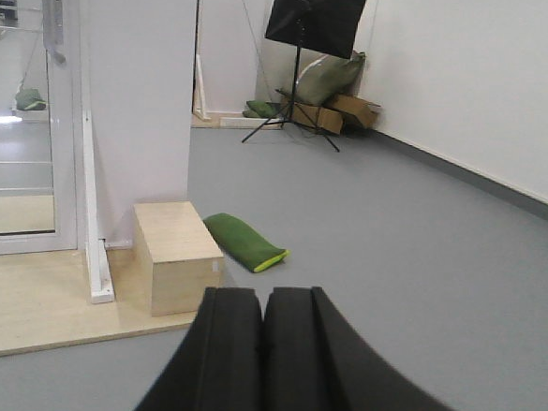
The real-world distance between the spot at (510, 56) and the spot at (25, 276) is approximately three hundred seventeen centimetres.
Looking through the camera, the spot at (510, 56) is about three hundred eighteen centimetres away.
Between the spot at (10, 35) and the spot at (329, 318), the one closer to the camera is the spot at (329, 318).
